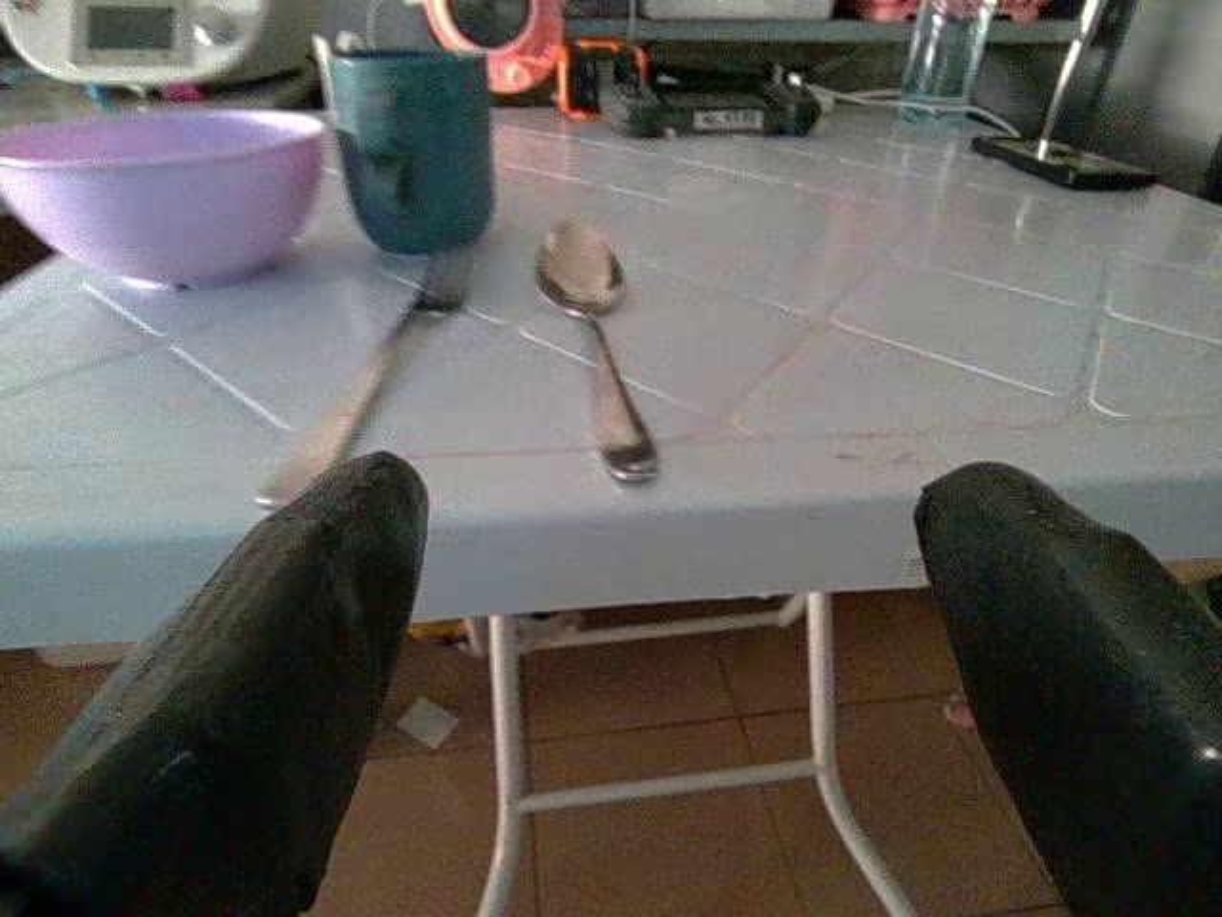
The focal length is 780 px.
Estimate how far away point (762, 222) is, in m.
0.467
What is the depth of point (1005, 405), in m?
0.278
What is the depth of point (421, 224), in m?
0.375
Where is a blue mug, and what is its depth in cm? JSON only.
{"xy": [413, 132], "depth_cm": 34.6}
